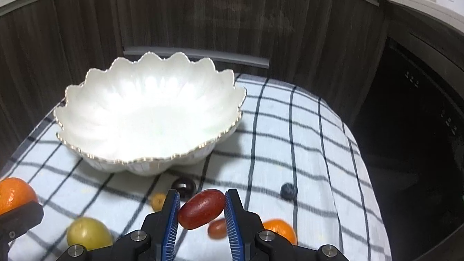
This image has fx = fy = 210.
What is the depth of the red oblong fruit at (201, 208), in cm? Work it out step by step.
True size ≈ 1.7 cm
Edges: (193, 196), (210, 221)
Size in the image = sqrt((210 - 193)^2 + (221 - 196)^2) = 30 px
Depth = focal length * true size / size in the image = 210 * 1.7 / 30 = 11.9 cm
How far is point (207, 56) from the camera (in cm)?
73.9
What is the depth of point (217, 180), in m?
0.264
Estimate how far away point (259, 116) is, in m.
0.361
